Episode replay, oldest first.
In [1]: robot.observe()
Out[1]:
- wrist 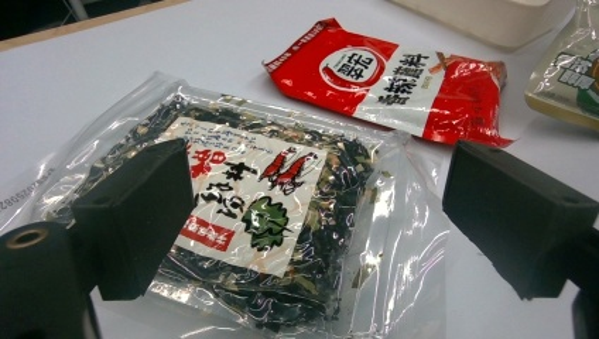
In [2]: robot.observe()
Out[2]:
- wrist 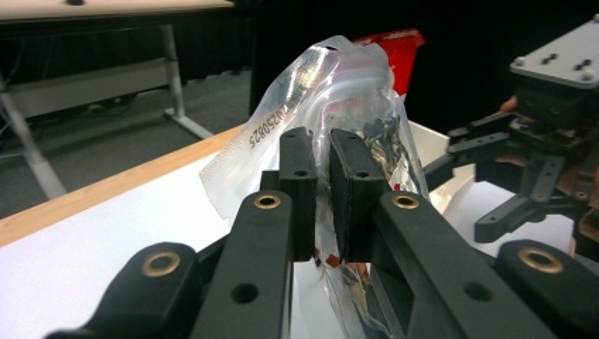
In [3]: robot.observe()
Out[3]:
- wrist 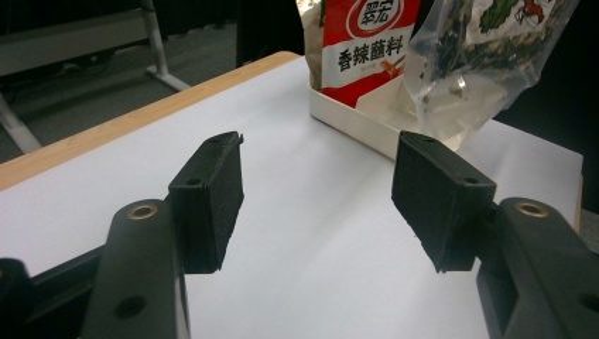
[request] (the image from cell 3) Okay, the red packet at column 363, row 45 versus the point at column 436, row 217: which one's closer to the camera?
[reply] Between the red packet at column 363, row 45 and the point at column 436, row 217, the one closer to the camera is the point at column 436, row 217.
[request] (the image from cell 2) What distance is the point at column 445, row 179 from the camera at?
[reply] The point at column 445, row 179 lies at roughly 275 mm from the camera.
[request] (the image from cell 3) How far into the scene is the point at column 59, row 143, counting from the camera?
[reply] The distance from the camera to the point at column 59, row 143 is 406 mm.
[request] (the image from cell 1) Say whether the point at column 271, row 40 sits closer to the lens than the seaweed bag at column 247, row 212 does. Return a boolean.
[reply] false
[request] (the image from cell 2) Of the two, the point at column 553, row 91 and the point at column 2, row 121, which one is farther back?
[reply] Of the point at column 553, row 91 and the point at column 2, row 121, the more remote from the camera is the point at column 2, row 121.
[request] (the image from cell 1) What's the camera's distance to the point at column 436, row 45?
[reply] Along the camera's viewing axis, the point at column 436, row 45 is 357 mm out.
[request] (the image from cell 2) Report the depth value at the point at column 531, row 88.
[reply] Seen from the camera, the point at column 531, row 88 lies at a depth of 235 mm.
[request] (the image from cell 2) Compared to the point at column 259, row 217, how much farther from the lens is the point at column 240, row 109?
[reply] Relative to the point at column 259, row 217, the point at column 240, row 109 is further back by 2127 mm.
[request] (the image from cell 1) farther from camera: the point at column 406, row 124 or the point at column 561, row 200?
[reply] When the point at column 406, row 124 and the point at column 561, row 200 are compared by camera distance, the farther is the point at column 406, row 124.
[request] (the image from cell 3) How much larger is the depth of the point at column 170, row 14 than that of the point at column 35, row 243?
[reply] Depth-wise, the point at column 170, row 14 exceeds the point at column 35, row 243 by 1904 mm.
